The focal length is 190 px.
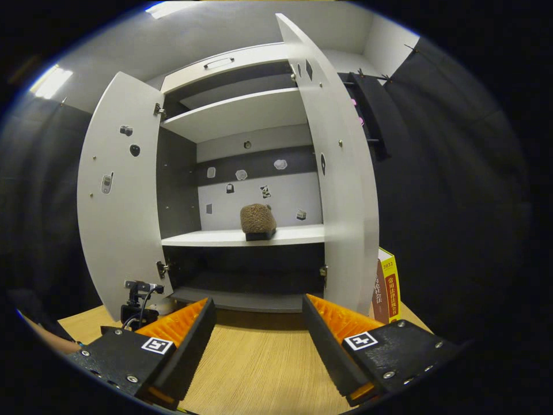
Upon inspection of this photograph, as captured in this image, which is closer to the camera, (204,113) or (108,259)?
(108,259)

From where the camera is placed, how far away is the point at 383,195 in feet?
2.37

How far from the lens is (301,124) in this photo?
70.4cm

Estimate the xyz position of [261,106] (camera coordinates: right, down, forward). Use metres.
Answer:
(-0.040, -0.377, 0.524)

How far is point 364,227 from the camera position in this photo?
0.470ft

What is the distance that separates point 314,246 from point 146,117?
30.63 inches

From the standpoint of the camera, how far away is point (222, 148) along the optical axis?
0.75 m

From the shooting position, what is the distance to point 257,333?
41.9 centimetres

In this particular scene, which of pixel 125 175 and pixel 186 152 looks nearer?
pixel 125 175

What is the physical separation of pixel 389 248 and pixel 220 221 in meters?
0.78

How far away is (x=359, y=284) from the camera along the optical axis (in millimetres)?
151

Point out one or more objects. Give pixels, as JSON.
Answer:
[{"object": "cabinet", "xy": [237, 237]}]

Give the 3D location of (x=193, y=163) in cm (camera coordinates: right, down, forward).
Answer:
(-35.7, -22.3, 72.8)

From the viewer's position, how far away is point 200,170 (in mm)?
763

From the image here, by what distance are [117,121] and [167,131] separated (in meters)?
0.24

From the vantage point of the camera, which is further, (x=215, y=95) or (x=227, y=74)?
(x=215, y=95)

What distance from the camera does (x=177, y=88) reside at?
0.46m

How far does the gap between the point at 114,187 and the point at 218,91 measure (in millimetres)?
546
